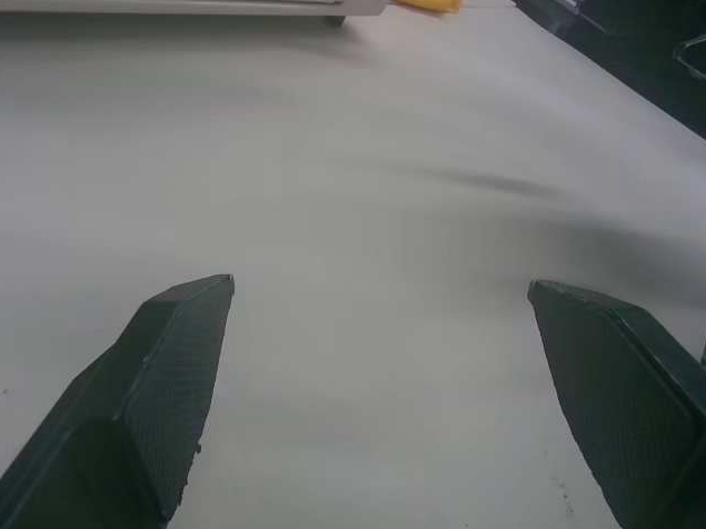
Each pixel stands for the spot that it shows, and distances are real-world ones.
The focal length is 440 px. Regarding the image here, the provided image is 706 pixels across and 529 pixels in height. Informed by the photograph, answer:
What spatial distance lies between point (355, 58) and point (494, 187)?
0.413 feet

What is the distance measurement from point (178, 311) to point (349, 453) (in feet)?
0.236

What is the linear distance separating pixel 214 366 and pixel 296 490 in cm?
4.5

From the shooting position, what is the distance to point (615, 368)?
69 mm

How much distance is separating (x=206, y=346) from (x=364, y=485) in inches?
2.53

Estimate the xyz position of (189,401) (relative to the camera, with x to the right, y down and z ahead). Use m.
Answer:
(-0.027, 0.023, 0.073)

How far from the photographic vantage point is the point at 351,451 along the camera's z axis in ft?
0.398

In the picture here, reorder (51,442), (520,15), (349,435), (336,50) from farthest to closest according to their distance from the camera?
(520,15)
(336,50)
(349,435)
(51,442)

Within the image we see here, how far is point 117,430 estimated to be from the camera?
0.183 feet

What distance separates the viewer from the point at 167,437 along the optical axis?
0.065 meters

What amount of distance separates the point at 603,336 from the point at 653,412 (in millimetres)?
15

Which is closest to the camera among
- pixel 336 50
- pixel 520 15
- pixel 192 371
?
pixel 192 371

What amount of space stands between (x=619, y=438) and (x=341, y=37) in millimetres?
294

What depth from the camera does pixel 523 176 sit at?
25.4 centimetres

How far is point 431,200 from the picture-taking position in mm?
211

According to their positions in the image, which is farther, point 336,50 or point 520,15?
point 520,15

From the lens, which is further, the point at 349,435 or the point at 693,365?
the point at 349,435

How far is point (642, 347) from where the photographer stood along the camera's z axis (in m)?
0.066

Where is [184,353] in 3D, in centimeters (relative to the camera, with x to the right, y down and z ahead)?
(-2.8, 1.5, 7.1)

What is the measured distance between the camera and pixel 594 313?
7.7 centimetres

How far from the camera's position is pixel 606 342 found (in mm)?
72

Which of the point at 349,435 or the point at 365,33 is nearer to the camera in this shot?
the point at 349,435

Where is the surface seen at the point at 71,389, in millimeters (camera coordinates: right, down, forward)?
(-40, 18, 62)
